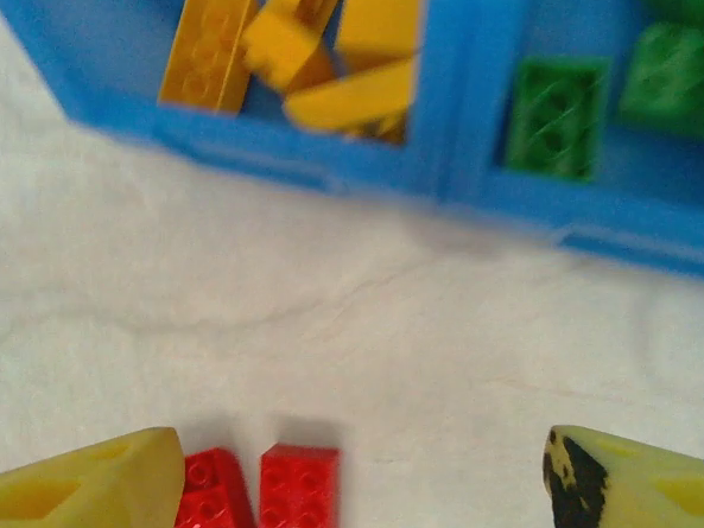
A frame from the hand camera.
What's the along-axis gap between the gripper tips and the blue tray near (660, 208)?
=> Around 68 millimeters
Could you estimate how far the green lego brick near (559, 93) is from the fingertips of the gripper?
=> Around 158 millimeters
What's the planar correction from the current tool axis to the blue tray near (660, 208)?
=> Right 91 millimeters and up 29 millimeters
